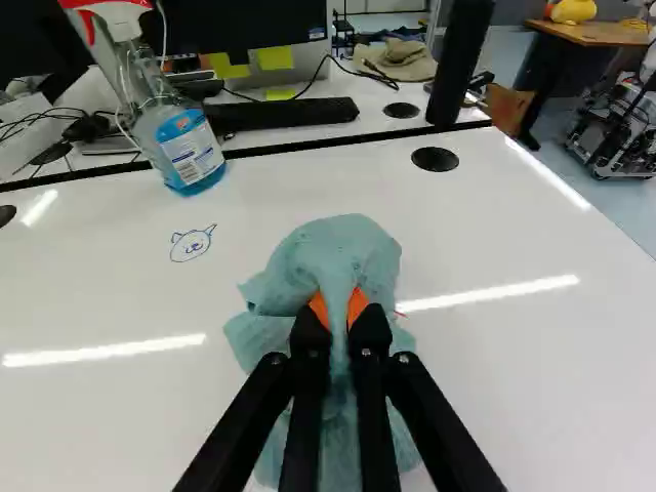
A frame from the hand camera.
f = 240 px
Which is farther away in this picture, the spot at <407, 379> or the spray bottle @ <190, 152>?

the spray bottle @ <190, 152>

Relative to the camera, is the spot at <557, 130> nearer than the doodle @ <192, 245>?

no

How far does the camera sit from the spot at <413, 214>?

It's roughly 38.2 cm from the lens.

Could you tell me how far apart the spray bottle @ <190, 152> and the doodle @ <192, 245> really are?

I'd say 15.6 cm.

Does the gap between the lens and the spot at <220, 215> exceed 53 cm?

no

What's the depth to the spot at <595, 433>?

I'd say 20.1 cm.

